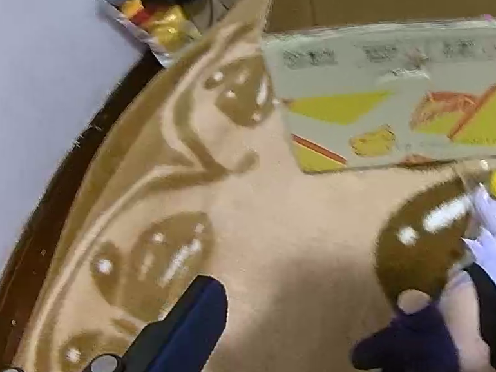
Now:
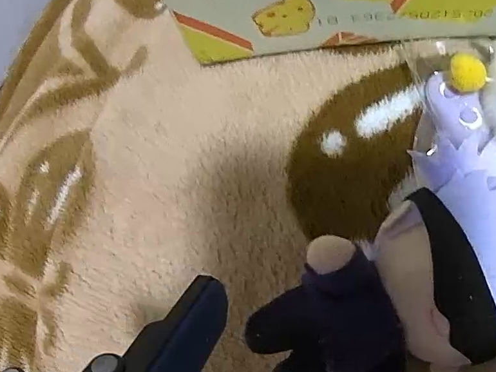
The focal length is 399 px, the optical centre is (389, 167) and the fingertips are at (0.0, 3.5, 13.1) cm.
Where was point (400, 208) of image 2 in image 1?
[457, 276]
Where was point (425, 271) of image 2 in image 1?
[473, 315]
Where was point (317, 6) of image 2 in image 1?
[397, 136]
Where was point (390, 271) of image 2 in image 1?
[449, 317]
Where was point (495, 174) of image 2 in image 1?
out of view
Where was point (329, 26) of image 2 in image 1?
[404, 150]
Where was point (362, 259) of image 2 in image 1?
[433, 307]
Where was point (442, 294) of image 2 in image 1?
[485, 330]
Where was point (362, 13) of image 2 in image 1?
[428, 141]
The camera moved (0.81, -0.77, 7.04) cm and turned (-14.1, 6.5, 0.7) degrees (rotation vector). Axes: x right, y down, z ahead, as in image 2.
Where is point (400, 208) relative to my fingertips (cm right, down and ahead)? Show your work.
In image 1: (457, 276)
Lens distortion: too large to triangulate
Depth ~ 12.6 cm
Right of the camera = (x - centre x) * depth / focal length = (400 - 389) * 12.6 / 399 = 0.3 cm
Down from the camera = (y - centre y) * depth / focal length = (208 - 167) * 12.6 / 399 = 1.3 cm
From the fingertips = (right, down, depth) - fingertips = (0.3, 1.3, 12.6) - (0.0, 3.5, 13.1) = (0.3, -2.2, -0.5) cm
Between the fingers? no
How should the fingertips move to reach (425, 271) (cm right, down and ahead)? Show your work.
In image 1: (473, 315)
Lens distortion: too large to triangulate
Depth ~ 11.3 cm
Right of the camera = (x - centre x) * depth / focal length = (425 - 389) * 11.3 / 399 = 1.0 cm
Down from the camera = (y - centre y) * depth / focal length = (271 - 167) * 11.3 / 399 = 2.9 cm
From the fingertips = (right, down, depth) - fingertips = (1.0, 2.9, 11.3) - (0.0, 3.5, 13.1) = (1.0, -0.6, -1.8) cm
Between the fingers? yes
